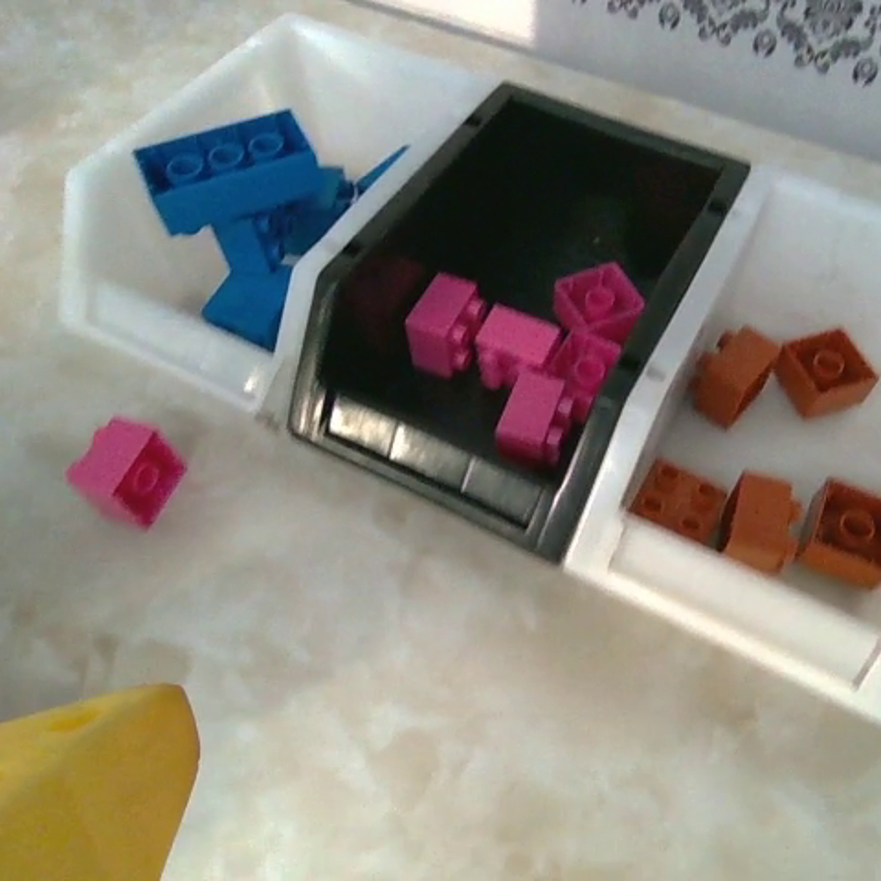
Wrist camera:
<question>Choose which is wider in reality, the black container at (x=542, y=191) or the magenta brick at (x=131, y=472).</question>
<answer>the black container</answer>
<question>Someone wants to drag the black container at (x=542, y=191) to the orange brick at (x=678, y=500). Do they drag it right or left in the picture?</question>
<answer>right</answer>
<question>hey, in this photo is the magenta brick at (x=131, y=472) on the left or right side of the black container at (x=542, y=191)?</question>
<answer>left</answer>
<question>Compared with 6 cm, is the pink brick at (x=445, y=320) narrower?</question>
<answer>yes</answer>
